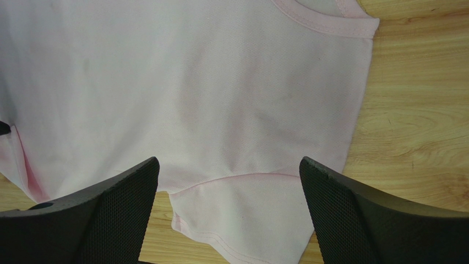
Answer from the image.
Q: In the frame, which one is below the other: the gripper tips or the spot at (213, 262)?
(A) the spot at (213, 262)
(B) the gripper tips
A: A
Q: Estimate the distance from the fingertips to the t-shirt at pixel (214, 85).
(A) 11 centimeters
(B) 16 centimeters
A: A
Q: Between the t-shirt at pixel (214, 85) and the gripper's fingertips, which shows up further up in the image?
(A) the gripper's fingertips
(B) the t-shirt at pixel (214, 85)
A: B
